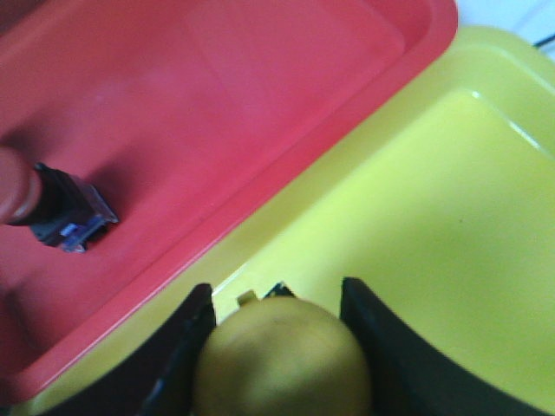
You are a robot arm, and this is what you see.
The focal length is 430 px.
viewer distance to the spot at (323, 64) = 26.4 centimeters
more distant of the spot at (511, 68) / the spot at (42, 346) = the spot at (42, 346)
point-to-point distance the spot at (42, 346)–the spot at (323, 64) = 23.4 centimeters
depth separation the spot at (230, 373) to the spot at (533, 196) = 13.3 centimeters
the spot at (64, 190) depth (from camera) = 22.8 centimeters
